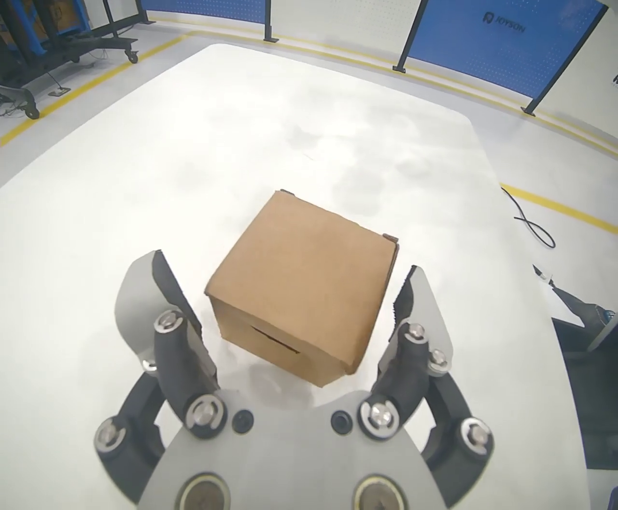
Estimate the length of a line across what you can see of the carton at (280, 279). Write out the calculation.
Actual size ≈ 7.5 cm
Edge pixels: (226, 256), (375, 320)
Size in pixels = √((375 − 226)² + (320 − 256)²) = 162 px
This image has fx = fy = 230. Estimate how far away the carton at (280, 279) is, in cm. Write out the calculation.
Depth = focal length × actual size / size in pixels = 230 × 7.5 / 162 = 10.6 cm
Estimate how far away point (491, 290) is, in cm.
23.4
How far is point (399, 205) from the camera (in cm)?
28.0
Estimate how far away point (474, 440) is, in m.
0.06
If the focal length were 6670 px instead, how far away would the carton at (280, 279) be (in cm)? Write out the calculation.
Depth = focal length × actual size / size in pixels = 6670 × 7.5 / 162 = 308.8 cm
